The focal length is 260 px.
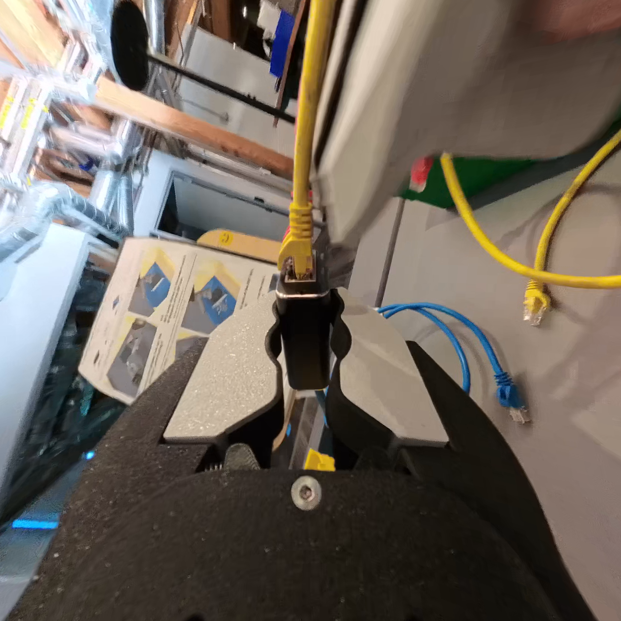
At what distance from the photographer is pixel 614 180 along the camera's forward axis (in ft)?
0.65

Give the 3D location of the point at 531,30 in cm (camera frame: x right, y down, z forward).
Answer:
(4.0, -5.0, 4.7)

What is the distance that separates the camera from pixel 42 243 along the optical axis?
2235mm

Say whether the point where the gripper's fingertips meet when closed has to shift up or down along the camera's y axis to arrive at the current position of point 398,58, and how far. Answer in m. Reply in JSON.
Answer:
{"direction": "up", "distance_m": 0.034}

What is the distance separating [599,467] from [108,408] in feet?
20.30

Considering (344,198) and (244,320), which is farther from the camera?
(244,320)

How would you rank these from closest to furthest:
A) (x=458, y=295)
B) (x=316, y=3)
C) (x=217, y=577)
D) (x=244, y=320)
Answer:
(x=217, y=577), (x=316, y=3), (x=244, y=320), (x=458, y=295)

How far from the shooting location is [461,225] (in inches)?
13.27

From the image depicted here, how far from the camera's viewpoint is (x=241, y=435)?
2.56 inches

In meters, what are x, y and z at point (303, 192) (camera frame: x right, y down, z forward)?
(-0.002, -0.042, 0.094)

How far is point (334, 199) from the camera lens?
7.0 centimetres

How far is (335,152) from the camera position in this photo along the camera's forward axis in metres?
0.06

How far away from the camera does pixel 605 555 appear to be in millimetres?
153

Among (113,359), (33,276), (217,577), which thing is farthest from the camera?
(33,276)

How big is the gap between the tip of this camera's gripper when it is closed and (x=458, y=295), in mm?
244

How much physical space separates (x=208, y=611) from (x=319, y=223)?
450.4 cm

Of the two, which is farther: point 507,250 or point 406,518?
point 507,250

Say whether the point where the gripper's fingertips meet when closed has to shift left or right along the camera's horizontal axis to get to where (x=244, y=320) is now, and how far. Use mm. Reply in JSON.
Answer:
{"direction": "left", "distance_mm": 25}

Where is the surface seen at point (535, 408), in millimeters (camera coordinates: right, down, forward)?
(178, 78, 206)

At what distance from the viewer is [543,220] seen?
0.24m

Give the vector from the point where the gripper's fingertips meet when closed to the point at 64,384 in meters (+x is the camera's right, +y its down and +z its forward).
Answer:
(-2.899, 0.875, 2.924)

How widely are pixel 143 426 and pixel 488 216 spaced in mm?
368

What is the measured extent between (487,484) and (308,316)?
0.07 meters

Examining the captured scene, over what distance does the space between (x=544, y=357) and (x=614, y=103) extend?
8.41 inches

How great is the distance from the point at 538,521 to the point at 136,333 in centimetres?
52.6

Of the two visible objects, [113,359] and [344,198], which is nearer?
[344,198]

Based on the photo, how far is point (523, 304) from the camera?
0.23 m
